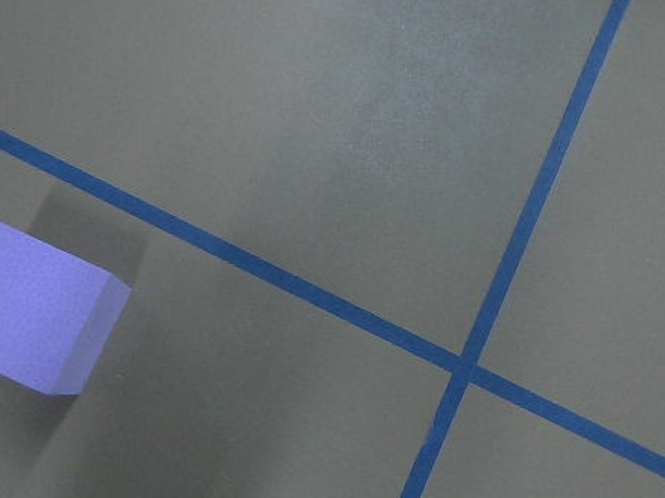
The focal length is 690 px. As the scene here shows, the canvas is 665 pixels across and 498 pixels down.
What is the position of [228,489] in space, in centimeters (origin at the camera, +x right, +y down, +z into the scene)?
(-5.4, 12.5, 36.2)

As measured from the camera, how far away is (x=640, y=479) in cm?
38.9

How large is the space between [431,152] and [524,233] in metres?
0.07

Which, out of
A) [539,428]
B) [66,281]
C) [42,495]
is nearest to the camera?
[66,281]

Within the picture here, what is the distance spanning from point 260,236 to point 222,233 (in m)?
0.02

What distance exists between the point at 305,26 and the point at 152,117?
107 millimetres

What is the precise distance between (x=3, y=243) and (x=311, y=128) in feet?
0.59

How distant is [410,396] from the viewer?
381 millimetres

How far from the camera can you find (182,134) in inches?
15.41

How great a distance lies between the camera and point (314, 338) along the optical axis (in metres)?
0.38

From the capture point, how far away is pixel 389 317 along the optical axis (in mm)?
388

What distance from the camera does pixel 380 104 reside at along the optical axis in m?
0.41

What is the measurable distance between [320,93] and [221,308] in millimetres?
138

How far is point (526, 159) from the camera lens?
414 millimetres

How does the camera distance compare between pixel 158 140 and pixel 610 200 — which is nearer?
pixel 158 140

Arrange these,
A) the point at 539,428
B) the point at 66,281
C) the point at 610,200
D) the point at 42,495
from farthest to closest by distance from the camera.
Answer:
the point at 610,200
the point at 539,428
the point at 42,495
the point at 66,281

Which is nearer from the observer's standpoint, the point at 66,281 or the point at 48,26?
the point at 66,281

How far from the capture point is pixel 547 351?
39.5 cm

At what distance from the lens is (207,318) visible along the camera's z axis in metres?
0.38

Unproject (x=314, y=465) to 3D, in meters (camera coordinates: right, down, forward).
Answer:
(-0.010, 0.114, 0.369)

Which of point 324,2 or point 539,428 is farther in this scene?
point 324,2

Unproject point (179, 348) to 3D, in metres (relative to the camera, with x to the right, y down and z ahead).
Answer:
(-0.082, 0.054, 0.371)

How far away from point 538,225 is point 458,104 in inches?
3.36
